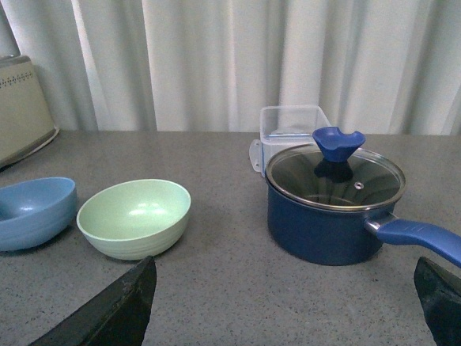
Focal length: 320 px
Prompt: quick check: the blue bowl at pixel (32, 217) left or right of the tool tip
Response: Left.

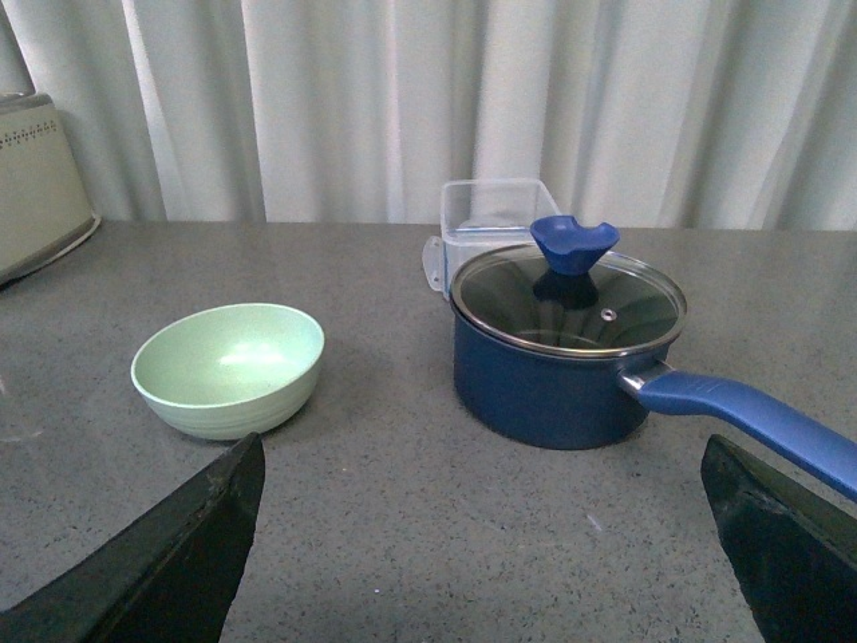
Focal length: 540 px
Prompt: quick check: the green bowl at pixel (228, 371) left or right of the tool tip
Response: Left.

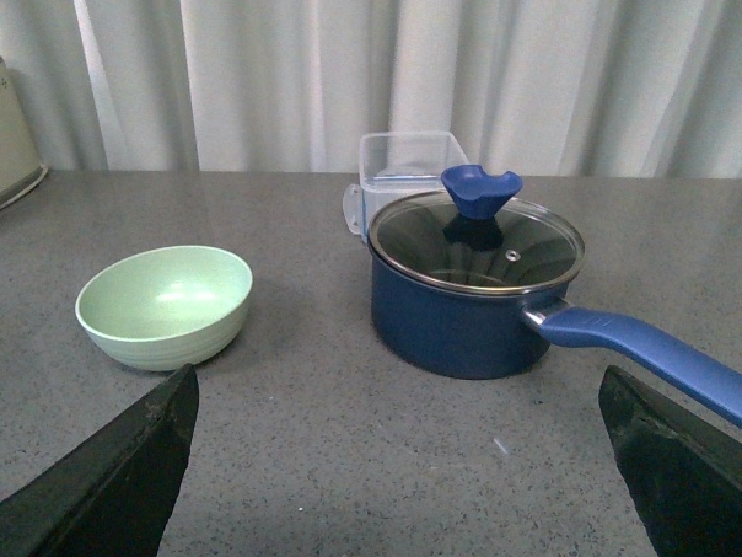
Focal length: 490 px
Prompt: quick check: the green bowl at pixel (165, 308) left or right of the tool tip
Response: Left.

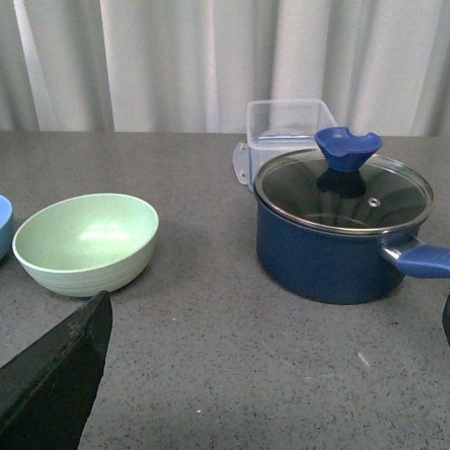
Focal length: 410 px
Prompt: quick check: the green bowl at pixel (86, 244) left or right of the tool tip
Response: Left.

